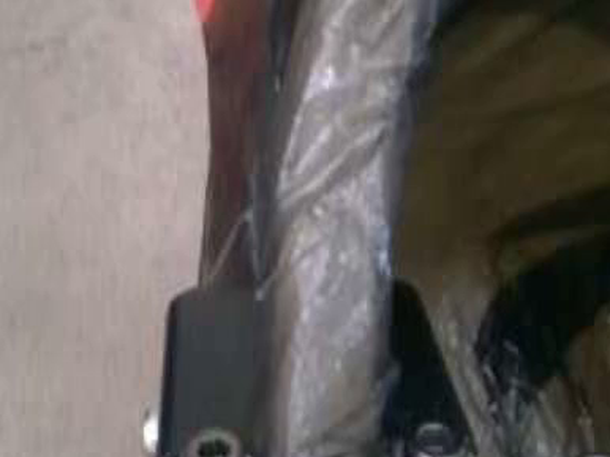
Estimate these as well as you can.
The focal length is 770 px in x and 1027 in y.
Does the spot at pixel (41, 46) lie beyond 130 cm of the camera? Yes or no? No.
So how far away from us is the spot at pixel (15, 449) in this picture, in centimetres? 41.0 cm.
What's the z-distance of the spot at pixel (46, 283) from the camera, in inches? 18.3 in.
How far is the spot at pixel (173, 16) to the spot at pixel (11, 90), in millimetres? 141 mm.
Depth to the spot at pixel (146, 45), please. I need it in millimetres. 584 mm.
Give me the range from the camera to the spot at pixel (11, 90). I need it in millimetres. 526 mm.
